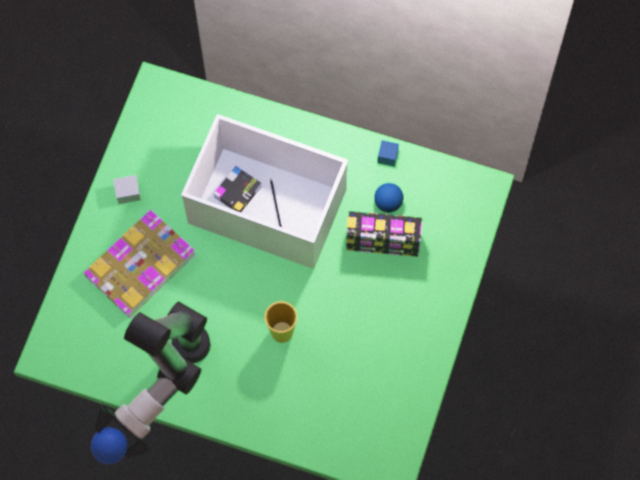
**Question:** What is the depth value of the cup seen at (281,321), in m?
**Answer:** About 3.61 m.

**Question:** How far is pixel (188,461) from where the picture was taken, in m?
**Answer:** About 4.28 m.

**Question:** What's the depth to the box seen at (383,233), in m?
**Answer:** About 3.59 m.

**Question:** What is the depth value of the block seen at (127,189), in m?
**Answer:** About 3.69 m.

**Question:** What distance is pixel (330,398) from the camera at, in m?
**Answer:** About 3.56 m.

**Question:** Is pixel (114,256) nearer to the camera than pixel (67,13), or the other way round?
**Answer:** Pixel (114,256).

**Question:** Depth of pixel (513,306) from the viewer, in m?
**Answer:** About 4.42 m.

